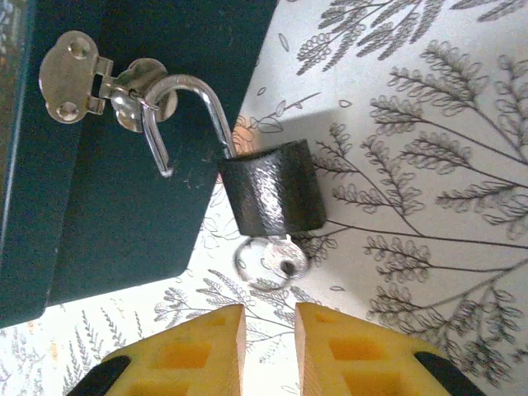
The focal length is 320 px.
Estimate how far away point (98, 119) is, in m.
0.094
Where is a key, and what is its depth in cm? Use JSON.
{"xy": [276, 262], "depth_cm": 12.0}
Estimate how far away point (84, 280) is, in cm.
11.7
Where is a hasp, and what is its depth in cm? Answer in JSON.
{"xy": [78, 78], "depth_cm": 8.3}
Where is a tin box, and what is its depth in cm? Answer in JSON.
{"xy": [100, 232], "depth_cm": 11.2}
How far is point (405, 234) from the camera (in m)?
0.093
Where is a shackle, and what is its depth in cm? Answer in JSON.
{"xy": [186, 108], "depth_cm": 11.3}
